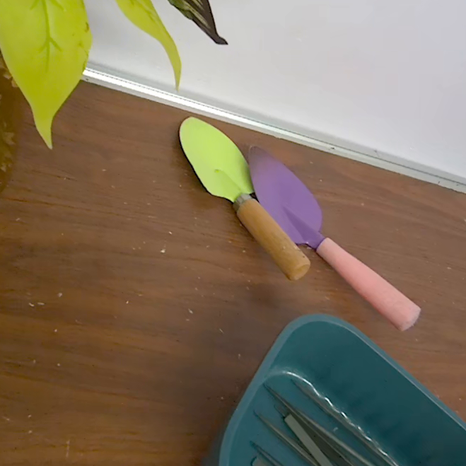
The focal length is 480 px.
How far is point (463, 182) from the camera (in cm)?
64.9
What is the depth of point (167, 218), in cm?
41.0
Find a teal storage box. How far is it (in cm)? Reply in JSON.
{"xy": [324, 352], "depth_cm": 34.8}
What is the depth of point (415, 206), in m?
0.571
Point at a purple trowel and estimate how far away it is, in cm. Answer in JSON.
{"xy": [286, 199], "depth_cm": 47.4}
